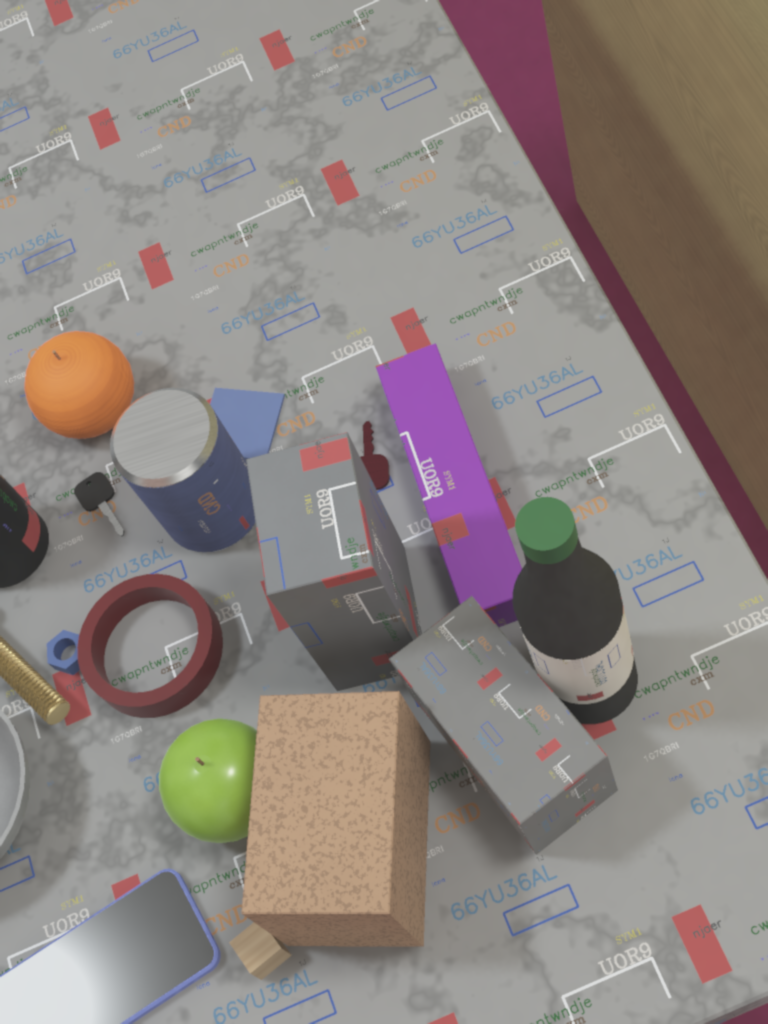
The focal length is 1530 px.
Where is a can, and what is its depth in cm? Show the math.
Position in the image: (185, 469)
Edge pixels: (145, 505), (230, 436)
Apparent size = sqrt((230 - 145)^2 + (505 - 436)^2) = 109 px
Real size ≈ 7.3 cm
Distance from the camera = focal length * real size / apparent size = 1530 * 7.3 / 109 = 102.5 cm
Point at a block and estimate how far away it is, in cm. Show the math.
Position in the image: (259, 950)
Edge pixels: (244, 931), (274, 968)
Apparent size = sqrt((274 - 244)^2 + (968 - 931)^2) = 48 px
Real size ≈ 2.9 cm
Distance from the camera = focal length * real size / apparent size = 1530 * 2.9 / 48 = 92.4 cm
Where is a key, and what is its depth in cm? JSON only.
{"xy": [374, 460], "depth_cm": 107.3}
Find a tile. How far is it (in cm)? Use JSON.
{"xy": [248, 418], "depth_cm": 111.2}
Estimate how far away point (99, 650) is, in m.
1.047
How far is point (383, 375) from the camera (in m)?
1.062
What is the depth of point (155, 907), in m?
0.959
